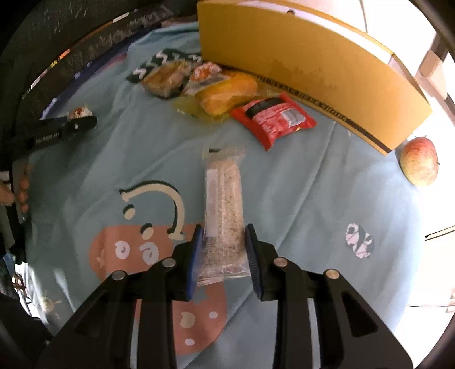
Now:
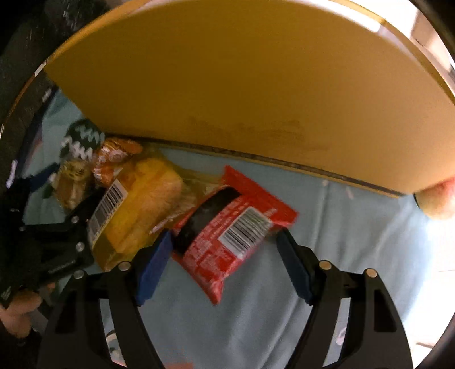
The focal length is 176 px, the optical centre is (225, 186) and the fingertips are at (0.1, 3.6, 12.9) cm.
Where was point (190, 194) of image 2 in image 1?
[261, 93]
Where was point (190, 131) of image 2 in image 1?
[270, 68]
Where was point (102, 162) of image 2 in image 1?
[204, 67]
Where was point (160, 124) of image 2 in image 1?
[256, 60]
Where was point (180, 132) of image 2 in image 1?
[264, 67]
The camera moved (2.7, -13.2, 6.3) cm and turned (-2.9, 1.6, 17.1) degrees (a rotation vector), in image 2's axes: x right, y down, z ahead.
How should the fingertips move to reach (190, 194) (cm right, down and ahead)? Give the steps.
Same point in image 1: (261, 93)
Lens distortion: too large to triangulate
Depth ~ 11.0 cm
Right of the camera = (x - centre x) * depth / focal length = (190 - 225) * 11.0 / 176 = -2.2 cm
Down from the camera = (y - centre y) * depth / focal length = (194 - 186) * 11.0 / 176 = 0.5 cm
From the fingertips = (right, down, depth) - fingertips = (-2.2, 0.5, 11.0) - (0.1, 3.6, 12.9) = (-2.3, -3.1, -1.9) cm
Would the fingertips close on that exact spot? no
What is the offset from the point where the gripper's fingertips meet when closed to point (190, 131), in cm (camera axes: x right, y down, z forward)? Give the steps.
Same point in image 1: (270, 68)
Lens distortion: too large to triangulate
Depth ~ 11.1 cm
Right of the camera ~ -2.3 cm
Down from the camera ~ -3.6 cm
From the fingertips = (right, down, depth) - fingertips = (-2.3, -3.6, 11.1) - (0.1, 3.6, 12.9) = (-2.4, -7.2, -1.8) cm
Would the fingertips close on that exact spot? no
